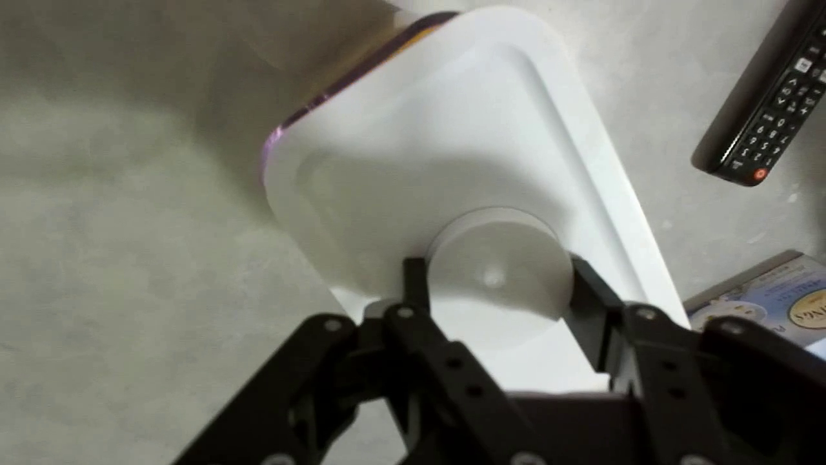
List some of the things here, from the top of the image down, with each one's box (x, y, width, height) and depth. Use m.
black remote control: [705, 1, 121, 186], 0.335 m
white plastic tray: [264, 6, 424, 385], 0.149 m
blue box: [689, 255, 137, 104], 0.401 m

